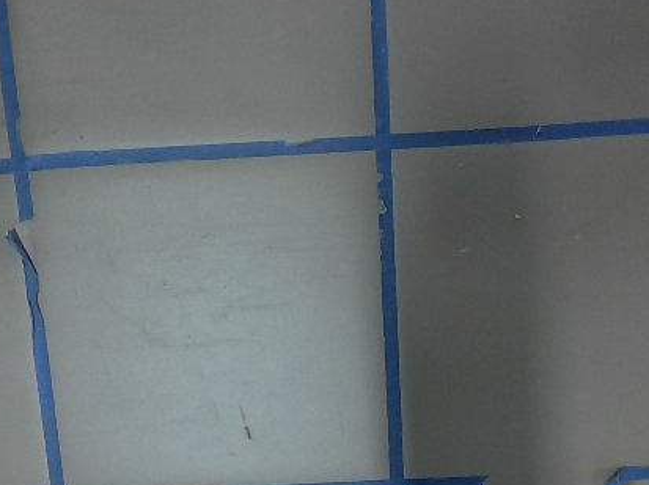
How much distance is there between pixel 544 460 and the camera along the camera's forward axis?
50.6 centimetres

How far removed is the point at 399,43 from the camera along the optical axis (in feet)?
1.563

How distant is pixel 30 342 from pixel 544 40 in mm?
402

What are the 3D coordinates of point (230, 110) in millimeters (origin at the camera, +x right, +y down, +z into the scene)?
(-62, -87, 485)

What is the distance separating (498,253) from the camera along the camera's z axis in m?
0.490

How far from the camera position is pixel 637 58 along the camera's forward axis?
1.552 ft

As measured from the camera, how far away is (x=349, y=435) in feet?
1.667

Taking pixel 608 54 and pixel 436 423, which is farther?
pixel 436 423

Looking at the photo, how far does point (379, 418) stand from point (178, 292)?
166mm

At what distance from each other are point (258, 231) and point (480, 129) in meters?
0.162

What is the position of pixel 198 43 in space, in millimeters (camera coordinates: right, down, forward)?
(-81, -129, 480)

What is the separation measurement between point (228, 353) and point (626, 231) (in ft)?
0.927

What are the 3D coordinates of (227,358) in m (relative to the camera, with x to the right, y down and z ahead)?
(-0.068, 0.081, 0.504)

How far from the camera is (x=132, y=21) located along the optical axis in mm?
480

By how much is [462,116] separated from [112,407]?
1.030 ft

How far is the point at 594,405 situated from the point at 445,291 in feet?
0.438

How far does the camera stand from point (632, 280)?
1.605ft

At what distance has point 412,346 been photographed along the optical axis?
499 millimetres

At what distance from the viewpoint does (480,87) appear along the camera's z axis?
0.478 m
